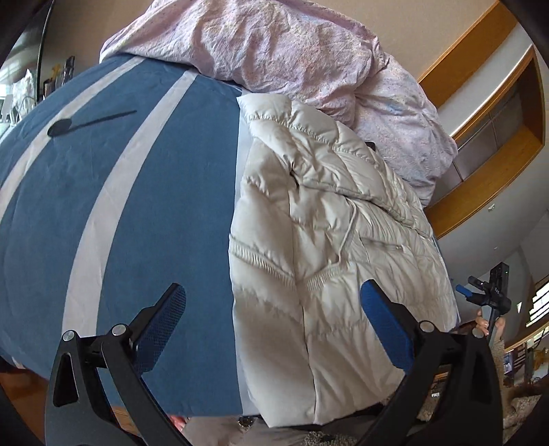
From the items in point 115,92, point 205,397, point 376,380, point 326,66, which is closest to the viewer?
point 205,397

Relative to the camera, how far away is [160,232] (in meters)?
0.153

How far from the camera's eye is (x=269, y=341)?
12.3cm

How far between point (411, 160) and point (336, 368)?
2.244 feet

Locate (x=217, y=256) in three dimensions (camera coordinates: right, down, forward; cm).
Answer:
(-4.7, 2.8, 17.2)

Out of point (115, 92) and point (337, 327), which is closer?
point (337, 327)

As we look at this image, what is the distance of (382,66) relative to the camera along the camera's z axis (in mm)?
423

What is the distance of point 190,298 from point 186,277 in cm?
1.7

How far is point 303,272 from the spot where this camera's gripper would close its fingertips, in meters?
0.042

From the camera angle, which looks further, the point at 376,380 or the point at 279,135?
the point at 279,135

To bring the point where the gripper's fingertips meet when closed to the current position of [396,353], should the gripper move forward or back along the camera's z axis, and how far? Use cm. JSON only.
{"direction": "back", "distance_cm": 6.8}

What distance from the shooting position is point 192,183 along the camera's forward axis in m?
0.197

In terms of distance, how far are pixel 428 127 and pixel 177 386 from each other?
0.829m

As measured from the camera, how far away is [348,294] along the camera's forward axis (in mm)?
173

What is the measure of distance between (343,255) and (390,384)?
0.492ft

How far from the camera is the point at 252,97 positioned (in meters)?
0.303

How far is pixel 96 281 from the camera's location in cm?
10.4

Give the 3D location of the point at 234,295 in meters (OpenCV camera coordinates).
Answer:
(-0.027, 0.050, 0.138)

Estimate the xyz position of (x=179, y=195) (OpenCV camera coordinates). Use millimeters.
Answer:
(-87, -25, 182)

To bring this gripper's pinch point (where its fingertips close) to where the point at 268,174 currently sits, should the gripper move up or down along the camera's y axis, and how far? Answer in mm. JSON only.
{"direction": "up", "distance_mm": 84}

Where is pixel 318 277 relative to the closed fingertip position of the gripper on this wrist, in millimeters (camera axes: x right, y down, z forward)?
(37, 10, 37)

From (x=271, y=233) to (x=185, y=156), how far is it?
0.131 meters

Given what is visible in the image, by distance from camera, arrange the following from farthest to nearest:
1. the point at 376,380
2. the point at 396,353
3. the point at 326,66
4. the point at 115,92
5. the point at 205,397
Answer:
the point at 326,66, the point at 115,92, the point at 376,380, the point at 205,397, the point at 396,353

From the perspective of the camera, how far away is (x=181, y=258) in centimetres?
15.3

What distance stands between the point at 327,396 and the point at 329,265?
11.5 cm

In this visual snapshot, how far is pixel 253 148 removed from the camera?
0.760 ft
